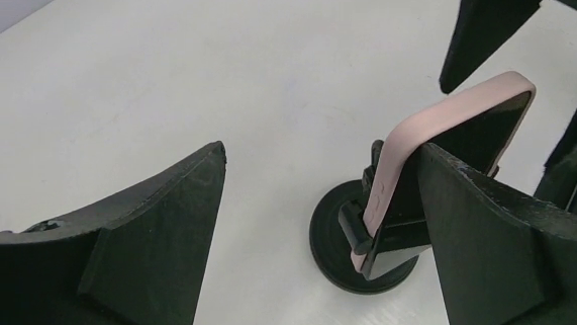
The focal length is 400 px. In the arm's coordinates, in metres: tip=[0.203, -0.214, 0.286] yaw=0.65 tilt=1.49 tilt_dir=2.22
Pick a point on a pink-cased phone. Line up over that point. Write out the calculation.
Pink-cased phone: pixel (417, 130)
Where the gripper would land: (327, 287)
Error right in the picture ≈ 0.036 m
Error up in the picture ≈ 0.006 m
Picture right, in the arm's axes = (cos(yaw), sin(yaw)) = (cos(0.65), sin(0.65)) = (0.796, 0.605)
Picture up, in the arm's axes = (-sin(yaw), cos(yaw)) = (-0.605, 0.796)
Move = error right * picture right + error up * picture up = 0.036 * (0.796, 0.605) + 0.006 * (-0.605, 0.796) = (0.025, 0.027) m
Target = tip + move = (0.203, -0.214) + (0.025, 0.027) = (0.228, -0.187) m
Distance to move = sqrt(0.025^2 + 0.027^2) = 0.037 m
Lined up before moving (within 0.02 m)? 0.037 >= 0.02, so no
